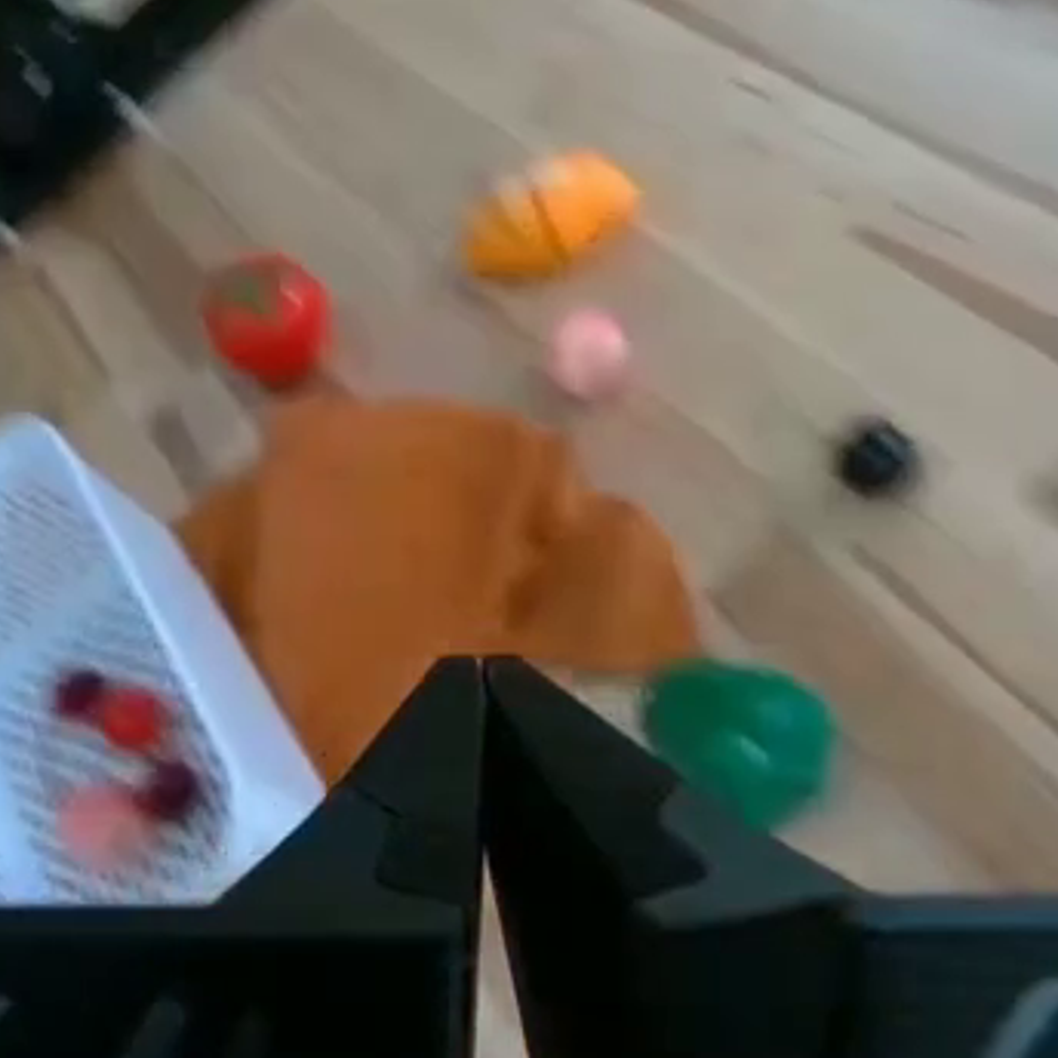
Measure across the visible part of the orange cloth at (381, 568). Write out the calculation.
Actual span ~ 14.8 cm
Endpoints: (234, 621), (597, 493)
Span in the image = sqrt((597 - 234)**2 + (621 - 493)**2) = 385 px
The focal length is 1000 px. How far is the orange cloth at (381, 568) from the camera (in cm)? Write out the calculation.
Distance = focal length * actual span / span in the image = 1000 * 14.8 / 385 = 38.4 cm
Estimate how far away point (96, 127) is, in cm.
60.4
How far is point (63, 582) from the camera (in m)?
0.43
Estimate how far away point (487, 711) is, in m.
0.09
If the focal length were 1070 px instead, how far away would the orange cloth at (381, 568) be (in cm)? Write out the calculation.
Distance = focal length * actual span / span in the image = 1070 * 14.8 / 385 = 41.1 cm
